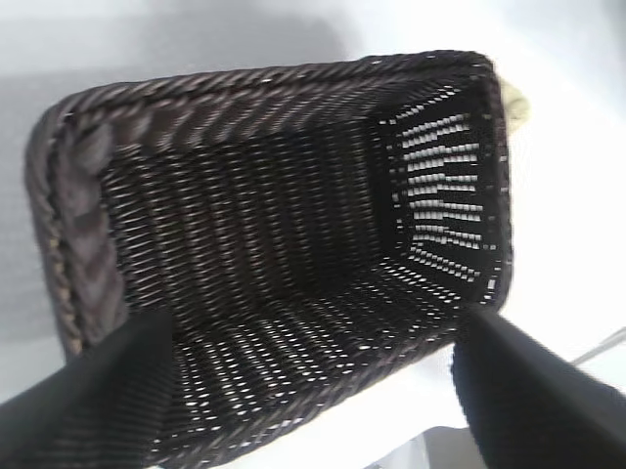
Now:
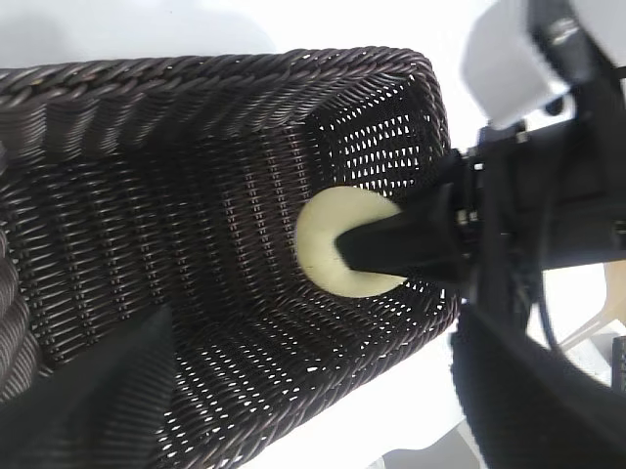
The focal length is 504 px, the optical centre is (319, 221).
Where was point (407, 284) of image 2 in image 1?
[456, 274]
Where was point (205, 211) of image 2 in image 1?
[273, 200]
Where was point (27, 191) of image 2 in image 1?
[126, 180]
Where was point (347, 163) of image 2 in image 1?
[404, 156]
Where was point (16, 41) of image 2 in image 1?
[116, 45]
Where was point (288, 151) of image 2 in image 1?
[349, 145]
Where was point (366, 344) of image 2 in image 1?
[415, 328]
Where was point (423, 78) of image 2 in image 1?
[485, 79]
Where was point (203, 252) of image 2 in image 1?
[270, 237]
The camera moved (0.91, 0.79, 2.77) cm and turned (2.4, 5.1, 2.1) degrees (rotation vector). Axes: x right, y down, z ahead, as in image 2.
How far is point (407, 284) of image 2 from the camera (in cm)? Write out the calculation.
In image 1: (456, 274)
Lens distortion: small
Corrected for the turn = (456, 274) rotated by (-2.4, -5.1, -2.1) degrees = (412, 290)
Parallax in y = 290 - 284 = 6 px, too small to triangulate
Depth: about 36.1 cm
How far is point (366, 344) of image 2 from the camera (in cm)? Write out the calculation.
In image 1: (415, 328)
Lens distortion: small
Corrected for the turn = (415, 328) rotated by (-2.4, -5.1, -2.1) degrees = (374, 346)
Parallax in x = 374 - 366 = 8 px, too small to triangulate
Depth: about 31.0 cm
